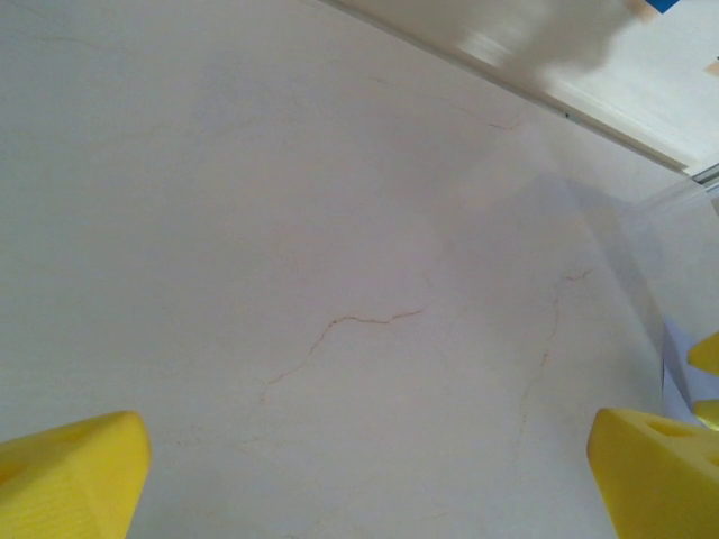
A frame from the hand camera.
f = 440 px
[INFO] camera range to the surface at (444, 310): 31.2 cm
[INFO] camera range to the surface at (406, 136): 36.9 cm
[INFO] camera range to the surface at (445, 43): 47.9 cm
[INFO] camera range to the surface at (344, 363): 25.6 cm
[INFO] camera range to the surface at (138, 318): 20.9 cm
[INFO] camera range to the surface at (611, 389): 37.8 cm
